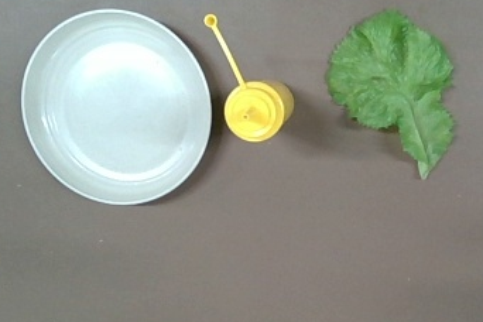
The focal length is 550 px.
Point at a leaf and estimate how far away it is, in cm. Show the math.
Position in the image: (391, 69)
Edges: (346, 37), (452, 128)
Apparent size = √((452 - 346)² + (128 - 37)²) = 140 px
True size ≈ 14.2 cm
Distance = focal length · true size / apparent size = 550 · 14.2 / 140 = 55.8 cm
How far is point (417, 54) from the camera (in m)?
0.537
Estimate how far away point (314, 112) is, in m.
0.570
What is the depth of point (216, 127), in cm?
57.7
